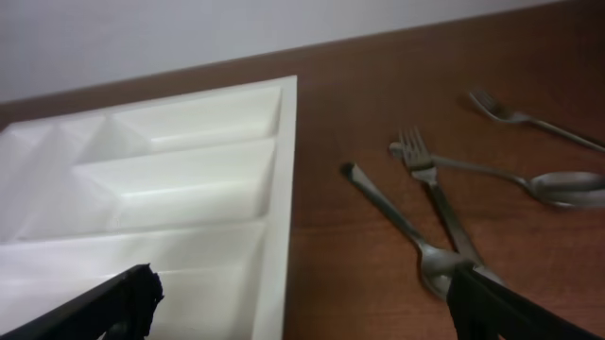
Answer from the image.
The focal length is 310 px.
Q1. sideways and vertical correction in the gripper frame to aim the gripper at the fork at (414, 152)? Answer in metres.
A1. 0.122 metres right, then 0.049 metres down

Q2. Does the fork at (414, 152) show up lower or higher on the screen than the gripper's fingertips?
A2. higher

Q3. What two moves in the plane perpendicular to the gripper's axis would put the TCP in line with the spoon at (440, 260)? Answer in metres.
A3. 0.110 metres right, then 0.094 metres down

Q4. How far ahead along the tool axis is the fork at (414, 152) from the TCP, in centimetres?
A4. about 23.6 centimetres

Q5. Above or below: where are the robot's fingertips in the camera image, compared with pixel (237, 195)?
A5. below

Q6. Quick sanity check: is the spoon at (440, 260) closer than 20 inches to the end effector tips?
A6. yes

